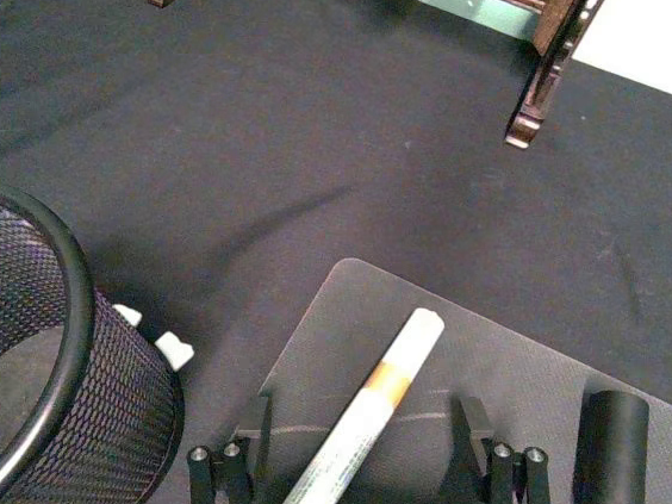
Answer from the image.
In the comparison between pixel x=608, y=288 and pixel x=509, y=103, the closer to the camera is pixel x=608, y=288.
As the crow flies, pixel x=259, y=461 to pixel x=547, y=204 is 19.2 centimetres.
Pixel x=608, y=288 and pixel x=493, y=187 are 7.5 centimetres apart.
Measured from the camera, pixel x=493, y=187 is 25.0 centimetres away.
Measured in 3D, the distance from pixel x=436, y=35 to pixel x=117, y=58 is 20.5 centimetres.
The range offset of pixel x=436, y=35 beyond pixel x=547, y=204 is 7.1 centimetres.
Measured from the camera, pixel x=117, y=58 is 28.9 centimetres away.
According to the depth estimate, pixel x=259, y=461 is 14.3 centimetres from the camera.
